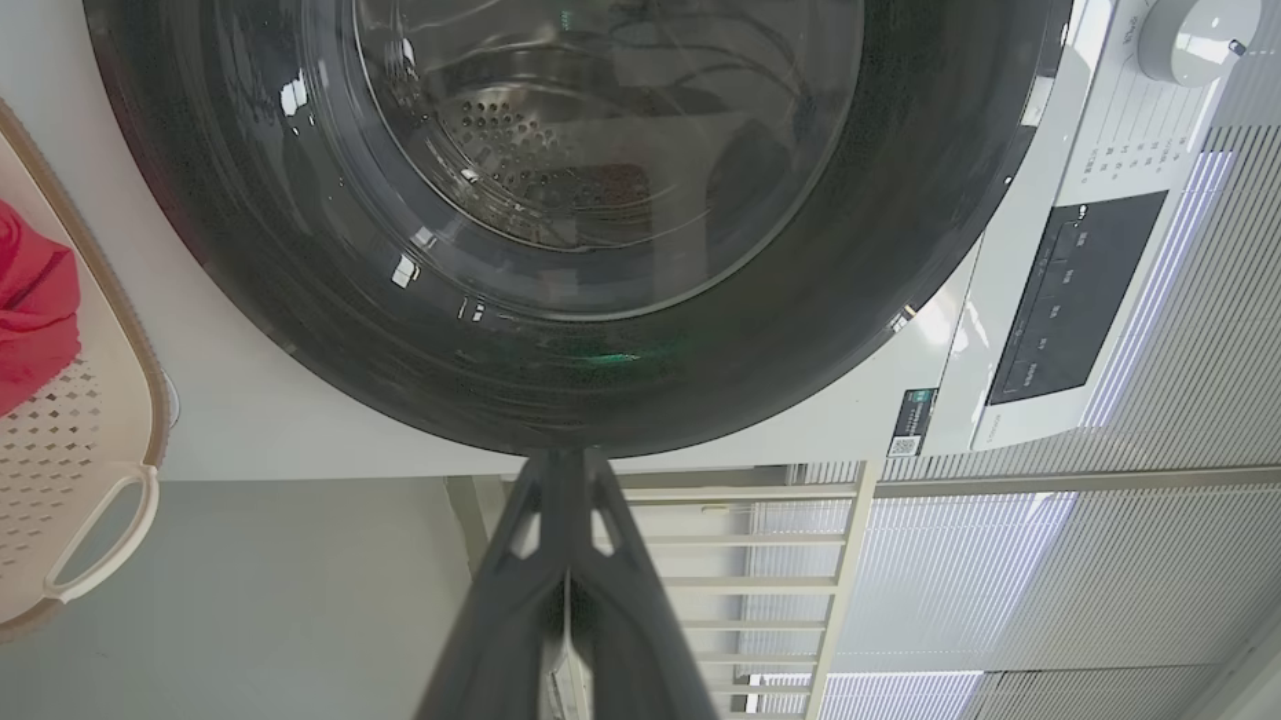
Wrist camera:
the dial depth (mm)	318
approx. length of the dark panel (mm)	142
